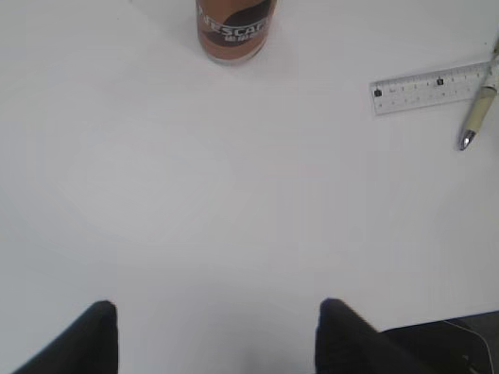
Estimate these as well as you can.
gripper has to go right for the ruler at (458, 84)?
yes
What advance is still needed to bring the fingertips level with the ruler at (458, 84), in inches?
approximately 11.8in
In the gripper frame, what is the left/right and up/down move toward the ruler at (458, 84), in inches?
8.0in to the right and 1.2in up
